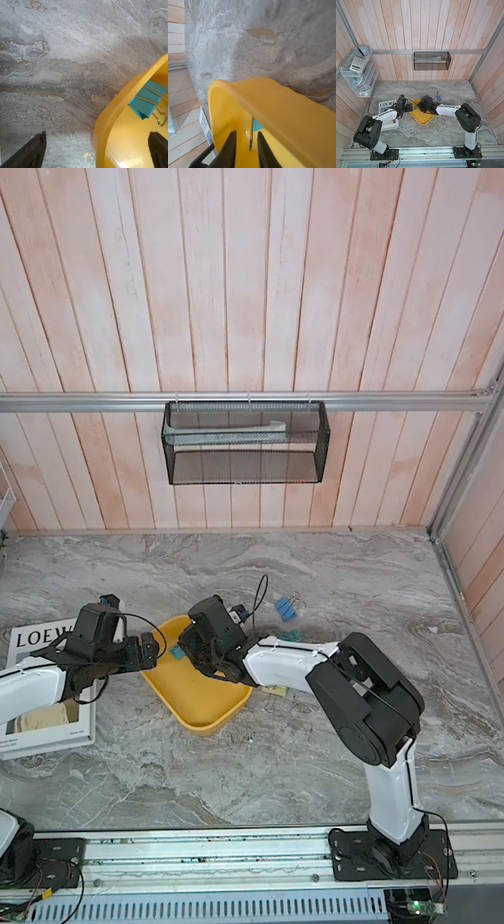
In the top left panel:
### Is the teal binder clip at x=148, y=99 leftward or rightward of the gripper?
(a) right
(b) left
(a)

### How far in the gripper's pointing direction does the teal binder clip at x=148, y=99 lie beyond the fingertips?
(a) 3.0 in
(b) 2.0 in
(b)

